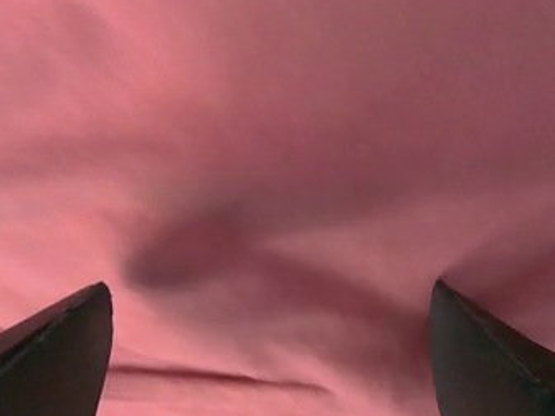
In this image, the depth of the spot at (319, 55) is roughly 13.0 centimetres.
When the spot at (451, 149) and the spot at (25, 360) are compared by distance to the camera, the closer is the spot at (25, 360).
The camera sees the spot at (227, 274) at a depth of 16.8 centimetres.
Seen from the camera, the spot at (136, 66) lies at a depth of 14.4 centimetres.
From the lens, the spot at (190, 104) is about 14.5 centimetres away.
